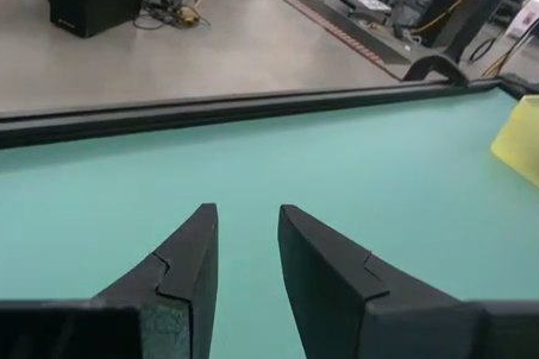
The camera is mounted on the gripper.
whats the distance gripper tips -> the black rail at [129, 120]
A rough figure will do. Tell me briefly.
About 200 mm from the black rail at [129, 120].
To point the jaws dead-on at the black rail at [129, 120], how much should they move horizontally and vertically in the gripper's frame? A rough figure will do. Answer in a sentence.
Move 76 mm left and 20 mm down.
